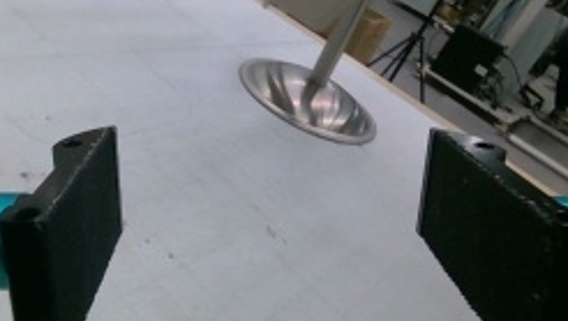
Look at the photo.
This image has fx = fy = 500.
Question: Need depth of the bowl at x=305, y=102 from the camera.
Options: 122 cm | 48 cm | 76 cm | 195 cm
Answer: 48 cm

Question: How much larger is the depth of the point at x=502, y=42 than that of the point at x=377, y=21?
Options: 84 cm | 182 cm
Answer: 84 cm

Question: How far away does the point at x=472, y=86 sit from the point where this was shot?
Options: 300 cm | 140 cm
Answer: 300 cm

Question: Estimate depth: the point at x=534, y=153.
Options: 559 cm | 2219 cm | 281 cm | 1114 cm
Answer: 281 cm

Question: Checking: how far is the point at x=490, y=10 from my camera right now?
Options: 168 cm | 348 cm | 720 cm | 1493 cm
Answer: 348 cm

Question: What distance separates the point at x=495, y=63 from the camera?
Options: 293 cm | 436 cm | 196 cm
Answer: 293 cm

